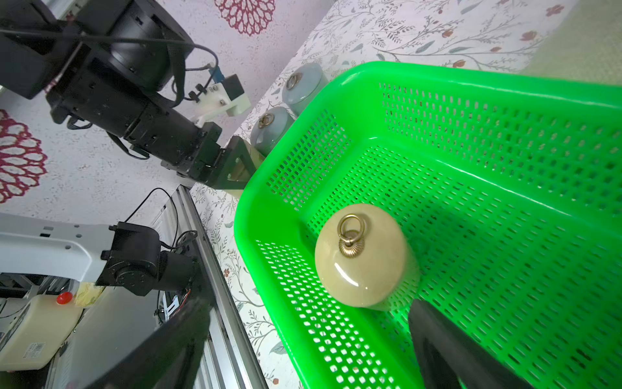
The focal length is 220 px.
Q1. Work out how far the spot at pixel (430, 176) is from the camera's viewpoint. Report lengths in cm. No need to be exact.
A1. 27 centimetres, roughly.

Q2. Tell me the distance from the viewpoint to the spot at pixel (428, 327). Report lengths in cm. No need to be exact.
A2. Its depth is about 8 centimetres.

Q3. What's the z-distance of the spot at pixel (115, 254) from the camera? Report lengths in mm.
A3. It's 312 millimetres away.

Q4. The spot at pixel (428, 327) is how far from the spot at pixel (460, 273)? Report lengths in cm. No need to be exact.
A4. Just about 17 centimetres.

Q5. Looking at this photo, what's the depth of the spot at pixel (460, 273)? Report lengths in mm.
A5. About 212 millimetres.

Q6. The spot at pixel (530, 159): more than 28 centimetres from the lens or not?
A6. no

